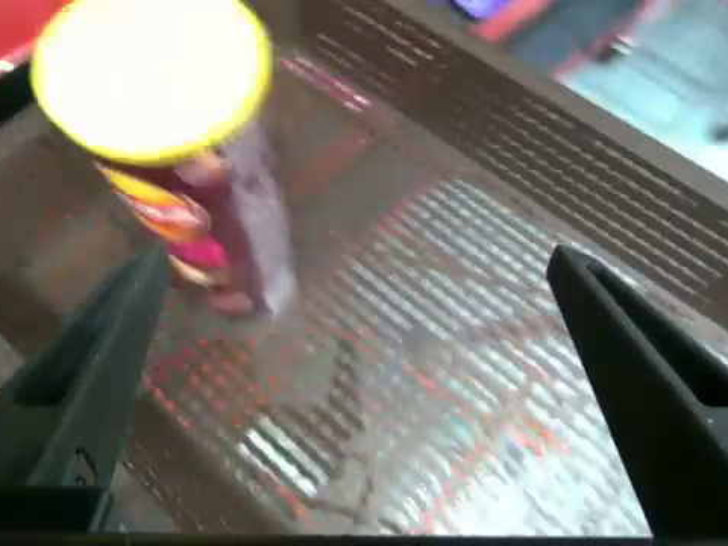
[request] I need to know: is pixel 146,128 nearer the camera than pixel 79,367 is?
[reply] no
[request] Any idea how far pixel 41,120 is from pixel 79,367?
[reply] roughly 314 millimetres
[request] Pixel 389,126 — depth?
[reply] roughly 399 millimetres
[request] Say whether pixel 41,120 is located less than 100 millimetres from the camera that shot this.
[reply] no
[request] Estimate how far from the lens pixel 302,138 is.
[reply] roughly 389 millimetres
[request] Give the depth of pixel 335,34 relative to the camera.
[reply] roughly 380 millimetres
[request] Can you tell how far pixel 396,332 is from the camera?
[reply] roughly 350 millimetres
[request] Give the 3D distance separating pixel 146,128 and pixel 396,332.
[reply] roughly 226 millimetres
